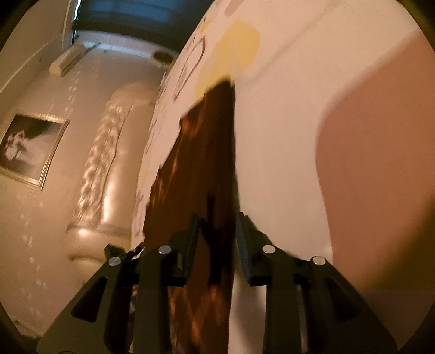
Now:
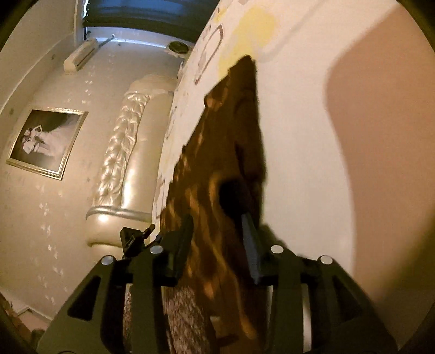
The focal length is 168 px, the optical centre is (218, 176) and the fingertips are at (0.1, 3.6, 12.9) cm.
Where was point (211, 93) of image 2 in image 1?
[187, 116]
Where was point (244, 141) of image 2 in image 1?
[215, 179]
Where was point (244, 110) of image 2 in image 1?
[217, 143]
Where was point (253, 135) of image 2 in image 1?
[224, 174]
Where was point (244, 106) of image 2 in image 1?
[217, 139]
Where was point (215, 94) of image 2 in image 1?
[190, 119]
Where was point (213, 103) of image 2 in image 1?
[188, 128]
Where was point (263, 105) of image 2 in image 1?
[239, 136]
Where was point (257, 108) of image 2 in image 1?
[233, 138]
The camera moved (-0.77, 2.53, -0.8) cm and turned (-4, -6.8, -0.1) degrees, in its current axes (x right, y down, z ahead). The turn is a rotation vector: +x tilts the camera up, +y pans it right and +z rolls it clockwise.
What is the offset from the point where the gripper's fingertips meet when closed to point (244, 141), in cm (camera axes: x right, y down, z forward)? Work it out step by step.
Same point in image 1: (215, 179)
Lens distortion: small
With the camera's turn undone = (215, 179) rotated by (4, 6.8, 0.1) degrees = (235, 167)
Parallax in y = 167 - 141 = 26 px
Pixels from centre = 167 - 176 = -9 px
Depth = (focal length × move down - pixels from centre × move ahead) / parallax = (168 × 2.53 - (-9) × (-0.8)) / 26 = (425.04 - 7.2) / 26 = 417.84 / 26 = 16.1 cm
Right of the camera = (x - centre x) × depth / focal length = (244 - 218) × 16.1 / 168 = 2.5 cm
Down from the camera = (y - centre y) × depth / focal length = (141 - 176) × 16.1 / 168 = -3.4 cm
From the fingertips = (right, down, depth) - fingertips = (2.5, -3.4, 16.1) - (0.1, 3.6, 12.9) = (2.4, -7.0, 3.2) cm
Between the fingers? no
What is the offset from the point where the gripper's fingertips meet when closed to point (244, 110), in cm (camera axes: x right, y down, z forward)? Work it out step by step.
Same point in image 1: (217, 143)
Lens distortion: too large to triangulate
Depth ≈ 16.7 cm
Right of the camera ≈ 2.8 cm
Down from the camera ≈ -7.1 cm
From the fingertips = (right, down, depth) - fingertips = (2.8, -7.1, 16.7) - (0.1, 3.6, 12.9) = (2.7, -10.7, 3.8) cm
Between the fingers? no
